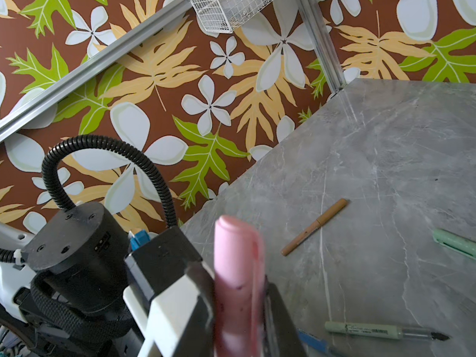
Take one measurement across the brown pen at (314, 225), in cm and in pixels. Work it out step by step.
True span: about 13.8 cm
Edge pixels: (282, 255), (345, 199)
Apparent span = sqrt((345 - 282)^2 + (255 - 199)^2) = 84 px
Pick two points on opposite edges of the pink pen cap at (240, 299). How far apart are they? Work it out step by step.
True span: about 1.5 cm
Edge pixels: (215, 299), (262, 299)
Apparent span = 262 - 215 = 47 px
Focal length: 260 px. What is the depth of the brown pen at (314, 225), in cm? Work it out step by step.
Depth = focal length * true span / apparent span = 260 * 13.8 / 84 = 42.7 cm
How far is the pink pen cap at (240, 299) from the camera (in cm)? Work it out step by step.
Depth = focal length * true span / apparent span = 260 * 1.5 / 47 = 8.3 cm
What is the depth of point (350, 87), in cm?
73.2
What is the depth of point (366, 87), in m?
0.69
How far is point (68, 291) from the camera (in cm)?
18.3
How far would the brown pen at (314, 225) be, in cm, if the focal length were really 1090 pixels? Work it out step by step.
Depth = focal length * true span / apparent span = 1090 * 13.8 / 84 = 179.1 cm
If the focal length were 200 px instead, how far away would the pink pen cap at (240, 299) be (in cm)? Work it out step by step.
Depth = focal length * true span / apparent span = 200 * 1.5 / 47 = 6.4 cm
